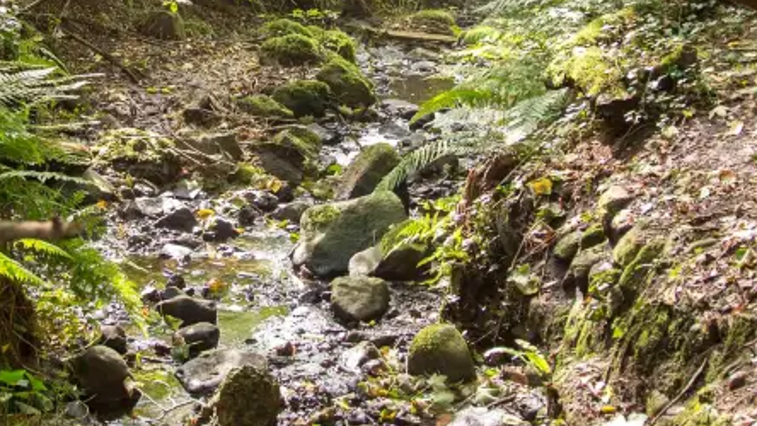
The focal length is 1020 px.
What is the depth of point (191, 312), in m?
6.180
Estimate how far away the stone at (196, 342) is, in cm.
597.3
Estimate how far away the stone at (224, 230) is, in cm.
768.4
